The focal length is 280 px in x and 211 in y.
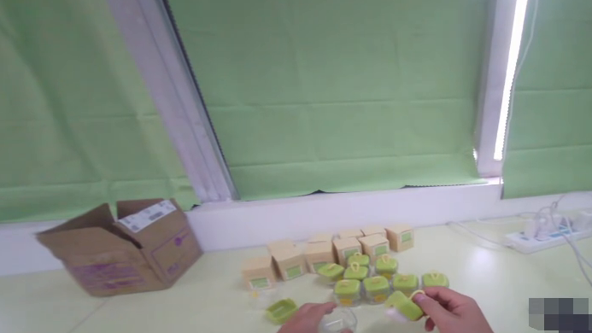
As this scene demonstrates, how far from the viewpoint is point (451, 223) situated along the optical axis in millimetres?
685

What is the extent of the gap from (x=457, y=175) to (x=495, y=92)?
0.301m

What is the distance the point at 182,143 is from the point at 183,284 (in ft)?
1.411

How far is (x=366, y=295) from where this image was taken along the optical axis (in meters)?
0.413

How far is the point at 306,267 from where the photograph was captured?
1.841 ft

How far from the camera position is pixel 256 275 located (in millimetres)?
531

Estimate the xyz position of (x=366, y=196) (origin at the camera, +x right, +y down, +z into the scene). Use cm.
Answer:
(18.9, 10.6, 74.2)

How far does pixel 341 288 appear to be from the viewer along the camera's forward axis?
42.6 cm

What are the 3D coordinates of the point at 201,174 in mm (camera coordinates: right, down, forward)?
(-224, 34, 807)

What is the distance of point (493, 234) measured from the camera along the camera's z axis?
0.554 m

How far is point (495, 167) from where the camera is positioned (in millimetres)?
720

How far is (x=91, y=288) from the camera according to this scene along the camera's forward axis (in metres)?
0.646

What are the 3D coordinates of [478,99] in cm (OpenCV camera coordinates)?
(49.3, -25.2, 72.5)

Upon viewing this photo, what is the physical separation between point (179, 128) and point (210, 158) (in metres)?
0.102

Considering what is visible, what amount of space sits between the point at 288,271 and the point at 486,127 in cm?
72.0

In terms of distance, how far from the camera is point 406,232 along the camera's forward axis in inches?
23.03

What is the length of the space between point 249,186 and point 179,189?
0.629ft
